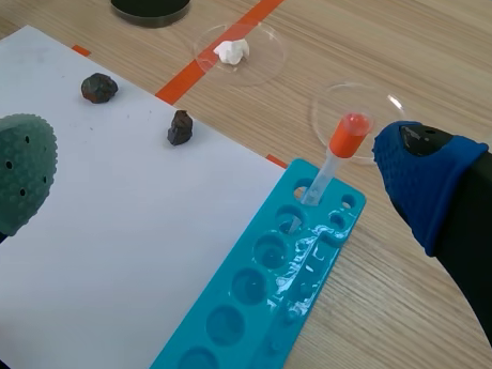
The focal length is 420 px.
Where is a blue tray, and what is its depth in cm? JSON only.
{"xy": [249, 309], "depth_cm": 20.5}
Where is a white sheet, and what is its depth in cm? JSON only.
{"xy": [111, 202], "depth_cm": 31.0}
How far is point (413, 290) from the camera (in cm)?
29.4
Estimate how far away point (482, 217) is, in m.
0.081
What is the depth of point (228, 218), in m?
0.313
